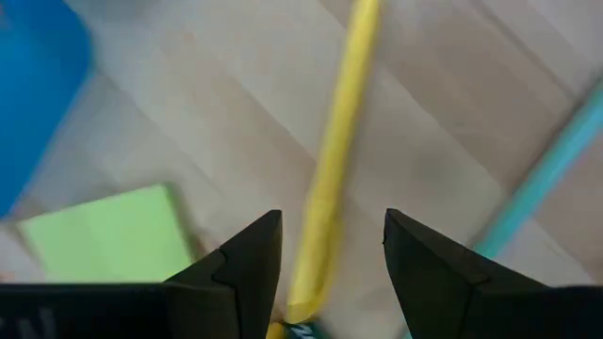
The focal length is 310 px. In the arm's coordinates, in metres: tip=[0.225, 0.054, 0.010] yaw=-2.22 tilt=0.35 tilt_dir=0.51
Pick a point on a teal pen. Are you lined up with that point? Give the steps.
Teal pen: at (545, 174)
Where the gripper would land: (342, 208)
Gap right in the picture ≈ 0.069 m
Gap up in the picture ≈ 0.018 m
Picture right, in the arm's axes = (cos(yaw), sin(yaw)) = (cos(-2.22), sin(-2.22)) = (-0.605, -0.797)
Picture up, in the arm's axes = (-sin(yaw), cos(yaw)) = (0.797, -0.605)
Move = gap right · picture right + gap up · picture up = 0.069 · (-0.605, -0.797) + 0.018 · (0.797, -0.605) = (-0.027, -0.066) m
Target = tip + move = (0.225, 0.054) + (-0.027, -0.066) = (0.198, -0.012) m
Length of the move = √((-0.027)² + (-0.066)²) = 0.071 m
Lined up (within 0.02 m)? 0.071 ≥ 0.02, so no
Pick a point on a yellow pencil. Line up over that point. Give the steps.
Yellow pencil: at (329, 179)
Where the gripper would land: (342, 208)
Gap right in the picture ≈ -0.005 m
Gap up in the picture ≈ 0.012 m
Picture right, in the arm's axes = (cos(yaw), sin(yaw)) = (cos(-2.22), sin(-2.22)) = (-0.605, -0.797)
Picture up, in the arm's axes = (-sin(yaw), cos(yaw)) = (0.797, -0.605)
Move = gap right · picture right + gap up · picture up = -0.005 · (-0.605, -0.797) + 0.012 · (0.797, -0.605) = (0.013, -0.003) m
Target = tip + move = (0.225, 0.054) + (0.013, -0.003) = (0.238, 0.051) m
Length of the move = √(0.013² + (-0.003)²) = 0.013 m
Lined up already (within 0.02 m)? 0.013 < 0.02, so yes
